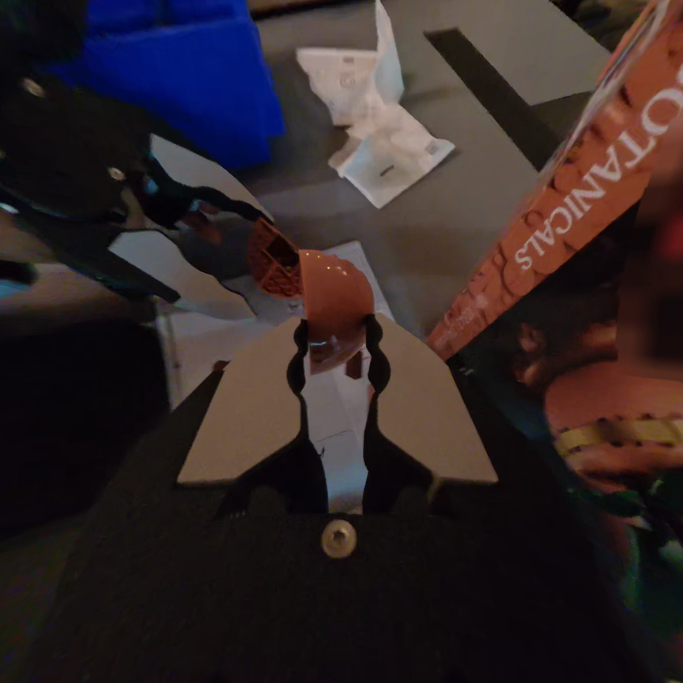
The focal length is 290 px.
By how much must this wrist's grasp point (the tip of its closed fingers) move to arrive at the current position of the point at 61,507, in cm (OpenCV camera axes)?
(-16.7, 11.0, 2.9)

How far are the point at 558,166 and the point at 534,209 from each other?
14 millimetres

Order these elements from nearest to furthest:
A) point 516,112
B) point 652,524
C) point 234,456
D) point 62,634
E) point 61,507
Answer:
1. point 62,634
2. point 234,456
3. point 652,524
4. point 61,507
5. point 516,112

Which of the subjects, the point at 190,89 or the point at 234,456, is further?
the point at 190,89

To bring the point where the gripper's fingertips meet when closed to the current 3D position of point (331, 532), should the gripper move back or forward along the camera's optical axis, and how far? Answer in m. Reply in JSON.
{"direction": "back", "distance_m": 0.092}

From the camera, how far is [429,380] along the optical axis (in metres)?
0.089

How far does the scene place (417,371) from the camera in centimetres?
9.2

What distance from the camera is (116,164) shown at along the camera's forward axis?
15.3 centimetres

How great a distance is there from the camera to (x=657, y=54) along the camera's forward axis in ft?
0.201

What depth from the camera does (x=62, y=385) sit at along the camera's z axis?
0.641ft

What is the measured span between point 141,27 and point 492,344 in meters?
0.465

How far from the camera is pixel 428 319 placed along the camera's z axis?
0.230 m

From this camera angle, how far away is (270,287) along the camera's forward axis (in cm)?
21.6

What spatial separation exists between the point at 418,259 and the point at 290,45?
1.136 ft

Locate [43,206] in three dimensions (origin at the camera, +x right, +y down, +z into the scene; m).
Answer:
(-0.136, -0.062, 0.131)

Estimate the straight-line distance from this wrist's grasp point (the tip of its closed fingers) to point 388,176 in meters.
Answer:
0.205

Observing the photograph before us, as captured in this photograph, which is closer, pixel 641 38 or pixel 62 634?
pixel 62 634

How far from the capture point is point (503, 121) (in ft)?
1.019

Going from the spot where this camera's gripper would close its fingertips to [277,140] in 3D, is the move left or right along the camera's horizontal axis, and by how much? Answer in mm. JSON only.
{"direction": "left", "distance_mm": 66}

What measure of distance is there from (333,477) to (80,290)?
0.832 feet

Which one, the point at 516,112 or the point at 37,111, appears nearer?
the point at 37,111

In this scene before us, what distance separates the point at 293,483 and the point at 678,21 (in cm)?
21.7

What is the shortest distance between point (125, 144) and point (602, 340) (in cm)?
23.9

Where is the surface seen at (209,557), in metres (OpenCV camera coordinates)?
(-0.022, 0.035, 0.047)

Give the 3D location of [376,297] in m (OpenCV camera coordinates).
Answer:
(0.029, -0.037, 0.237)

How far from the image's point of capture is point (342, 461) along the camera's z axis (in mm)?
185

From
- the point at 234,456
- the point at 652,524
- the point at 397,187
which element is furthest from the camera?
the point at 397,187
